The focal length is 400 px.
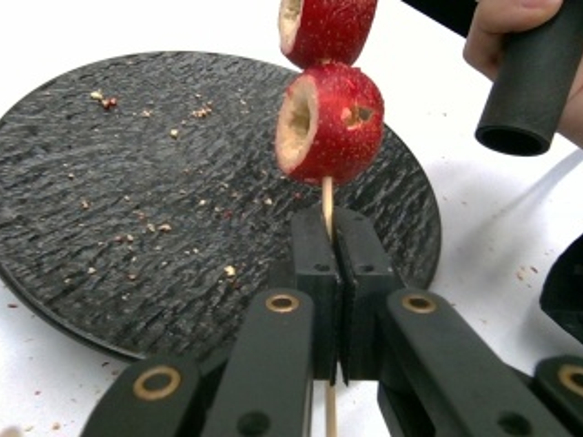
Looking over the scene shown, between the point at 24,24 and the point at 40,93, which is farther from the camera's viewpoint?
the point at 24,24

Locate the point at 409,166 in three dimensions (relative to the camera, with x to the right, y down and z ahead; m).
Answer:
(0.066, -0.029, 0.222)

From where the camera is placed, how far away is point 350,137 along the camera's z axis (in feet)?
0.30

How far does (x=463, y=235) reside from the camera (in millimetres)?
227

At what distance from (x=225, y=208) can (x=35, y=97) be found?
106 mm

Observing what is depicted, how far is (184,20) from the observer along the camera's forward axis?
33.0cm

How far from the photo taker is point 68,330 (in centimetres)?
11.8

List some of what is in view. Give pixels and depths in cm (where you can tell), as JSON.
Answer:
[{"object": "black plate", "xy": [84, 182], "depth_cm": 17.0}, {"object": "skewer", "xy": [328, 204]}]

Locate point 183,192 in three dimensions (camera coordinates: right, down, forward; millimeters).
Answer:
(-51, -13, 186)

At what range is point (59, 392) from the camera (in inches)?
4.97

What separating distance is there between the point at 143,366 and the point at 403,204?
16.7cm

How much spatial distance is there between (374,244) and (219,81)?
0.19 metres

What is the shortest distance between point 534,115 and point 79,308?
0.16m

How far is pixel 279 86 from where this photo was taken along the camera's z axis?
0.26 metres

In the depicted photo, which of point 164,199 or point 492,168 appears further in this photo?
point 492,168

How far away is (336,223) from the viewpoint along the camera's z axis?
0.325ft

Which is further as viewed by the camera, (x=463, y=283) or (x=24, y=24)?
(x=24, y=24)

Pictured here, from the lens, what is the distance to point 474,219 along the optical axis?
0.24m
